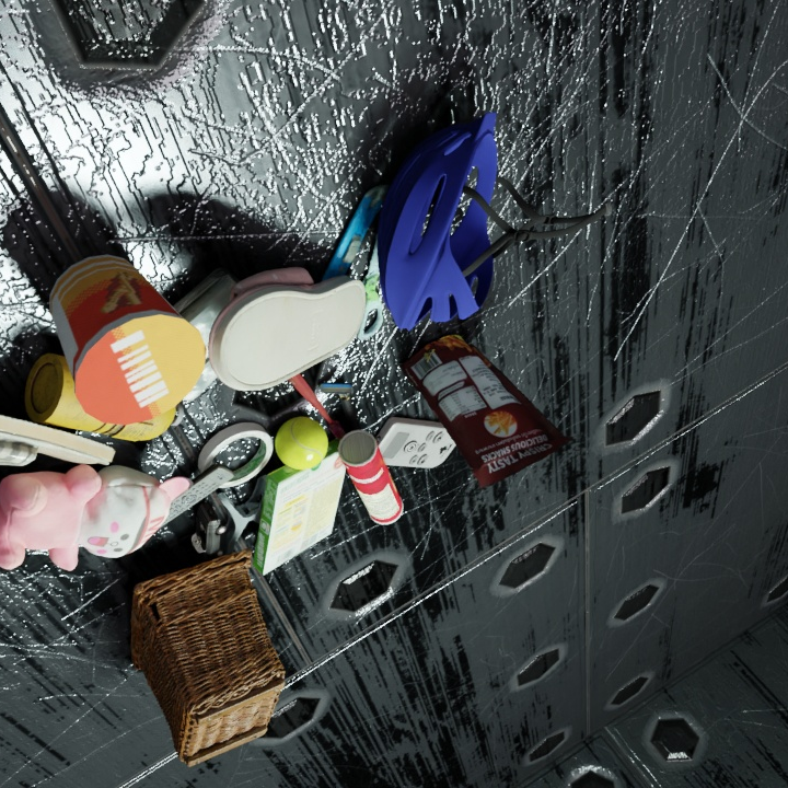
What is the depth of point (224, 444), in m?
1.22
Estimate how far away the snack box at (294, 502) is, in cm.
132.7
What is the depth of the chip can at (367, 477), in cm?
135.2
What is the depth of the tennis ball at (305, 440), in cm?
123.6
